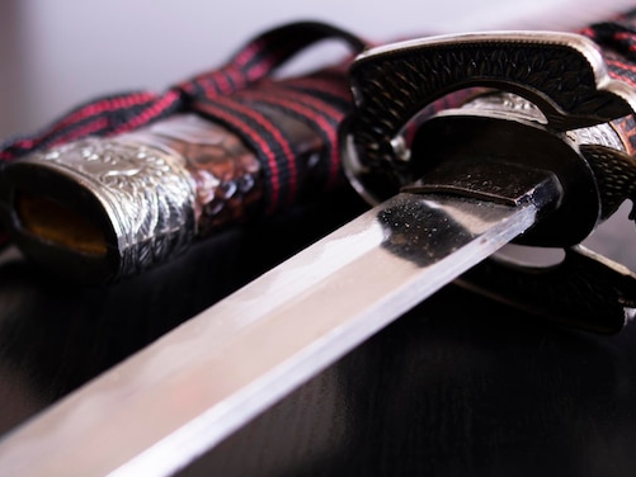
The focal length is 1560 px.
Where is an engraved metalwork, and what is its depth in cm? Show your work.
Position in the image: (133, 196)
Opposite edges: (78, 141), (185, 246)
Span in pixels = sqrt((185 - 78)^2 + (246 - 141)^2) = 150 px
Actual span: about 4.3 cm
Distance = focal length * actual span / span in pixels = 1560 * 4.3 / 150 = 44.7 cm
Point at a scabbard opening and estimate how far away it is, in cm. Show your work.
Position in the image: (59, 225)
Opposite edges: (14, 199), (106, 249)
Span in pixels = sqrt((106 - 14)^2 + (249 - 199)^2) = 105 px
Actual span: about 3.1 cm
Distance = focal length * actual span / span in pixels = 1560 * 3.1 / 105 = 46.1 cm
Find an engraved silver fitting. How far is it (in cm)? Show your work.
Position in the image: (100, 207)
Opposite edges: (1, 207), (194, 199)
Span in pixels = sqrt((194 - 1)^2 + (207 - 199)^2) = 193 px
Actual span: about 5.5 cm
Distance = focal length * actual span / span in pixels = 1560 * 5.5 / 193 = 44.5 cm
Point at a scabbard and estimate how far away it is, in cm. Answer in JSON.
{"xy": [170, 163], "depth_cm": 45.8}
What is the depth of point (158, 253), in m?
0.45
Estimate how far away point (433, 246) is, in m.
0.39
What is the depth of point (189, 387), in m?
0.35
